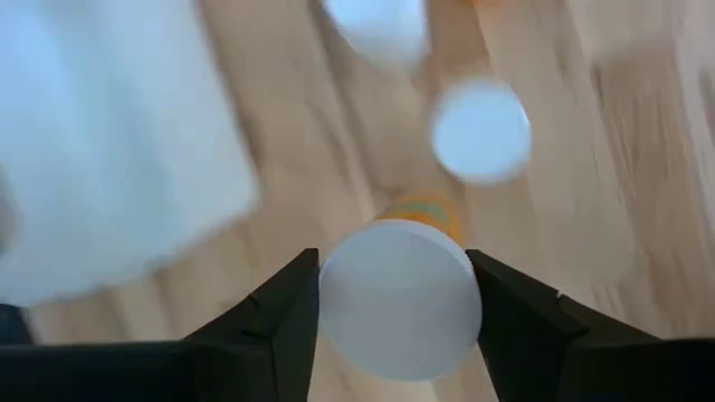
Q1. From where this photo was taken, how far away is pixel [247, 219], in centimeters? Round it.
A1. 25 cm

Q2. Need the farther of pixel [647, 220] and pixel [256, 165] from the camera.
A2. pixel [256, 165]

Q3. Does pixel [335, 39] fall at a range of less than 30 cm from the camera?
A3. yes

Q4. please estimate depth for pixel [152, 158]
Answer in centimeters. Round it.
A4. 26 cm

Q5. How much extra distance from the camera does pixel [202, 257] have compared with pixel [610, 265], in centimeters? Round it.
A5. 6 cm

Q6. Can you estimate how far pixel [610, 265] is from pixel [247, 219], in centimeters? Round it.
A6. 23 cm

